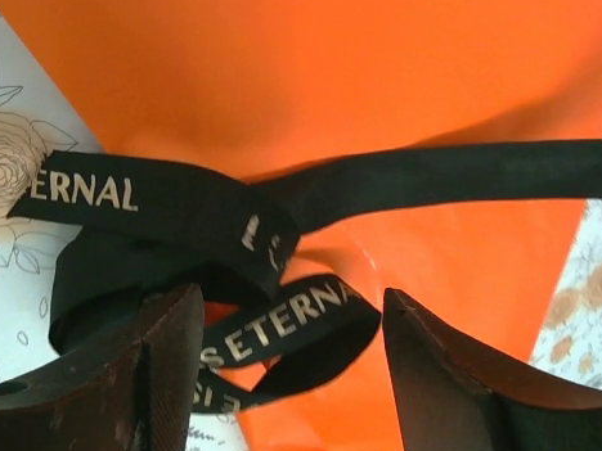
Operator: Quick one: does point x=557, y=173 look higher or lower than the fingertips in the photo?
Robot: higher
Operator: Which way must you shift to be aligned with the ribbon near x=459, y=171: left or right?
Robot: right
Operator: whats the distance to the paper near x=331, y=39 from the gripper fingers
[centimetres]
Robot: approximately 8.3 cm
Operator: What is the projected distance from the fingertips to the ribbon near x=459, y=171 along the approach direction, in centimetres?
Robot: approximately 6.3 cm
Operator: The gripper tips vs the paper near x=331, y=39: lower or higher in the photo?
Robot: lower
